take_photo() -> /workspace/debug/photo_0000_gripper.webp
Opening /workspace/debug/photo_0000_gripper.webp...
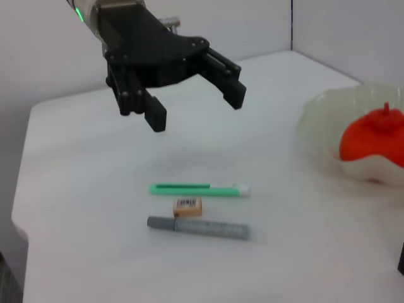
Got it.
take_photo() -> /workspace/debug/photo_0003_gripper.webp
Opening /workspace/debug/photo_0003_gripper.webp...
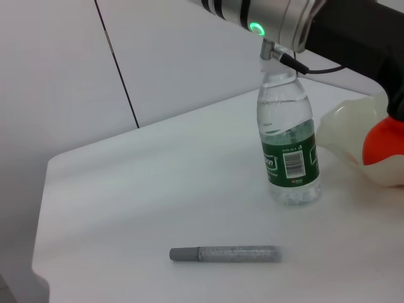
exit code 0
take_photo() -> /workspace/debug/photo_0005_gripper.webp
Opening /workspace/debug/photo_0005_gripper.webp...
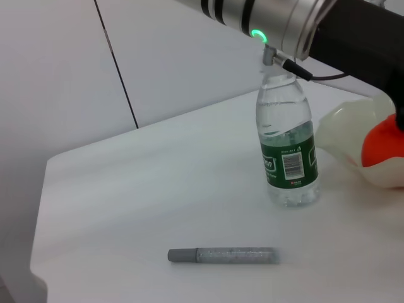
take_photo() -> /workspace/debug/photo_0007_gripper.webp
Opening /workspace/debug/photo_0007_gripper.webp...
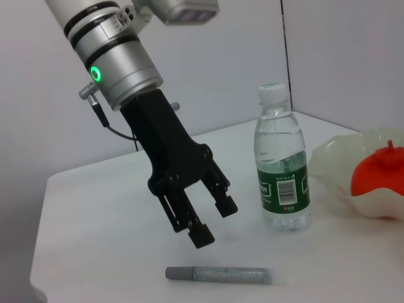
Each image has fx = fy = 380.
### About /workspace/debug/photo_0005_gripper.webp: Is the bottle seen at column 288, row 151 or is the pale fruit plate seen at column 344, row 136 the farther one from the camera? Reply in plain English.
The pale fruit plate is farther.

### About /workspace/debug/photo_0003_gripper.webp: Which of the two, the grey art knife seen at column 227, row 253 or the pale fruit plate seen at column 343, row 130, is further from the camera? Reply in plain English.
The more distant is the pale fruit plate.

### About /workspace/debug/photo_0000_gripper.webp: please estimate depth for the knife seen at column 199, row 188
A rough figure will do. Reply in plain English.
47 cm.

